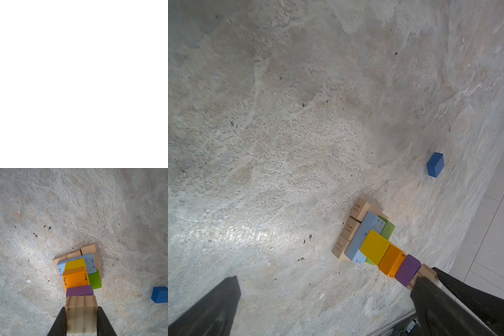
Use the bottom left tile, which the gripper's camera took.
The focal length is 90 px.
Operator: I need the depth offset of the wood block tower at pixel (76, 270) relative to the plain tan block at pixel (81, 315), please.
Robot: It's 2.9 cm farther away.
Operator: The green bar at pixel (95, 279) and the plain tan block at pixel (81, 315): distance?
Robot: 8.1 cm
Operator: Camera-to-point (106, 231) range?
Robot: Around 17.4 cm.
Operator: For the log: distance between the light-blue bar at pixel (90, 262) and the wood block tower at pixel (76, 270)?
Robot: Around 4.5 cm, point to point.
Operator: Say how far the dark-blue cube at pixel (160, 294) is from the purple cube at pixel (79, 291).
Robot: Best guess: 20.4 cm.
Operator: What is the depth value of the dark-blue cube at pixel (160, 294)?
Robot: The dark-blue cube at pixel (160, 294) sits about 20.1 cm away.
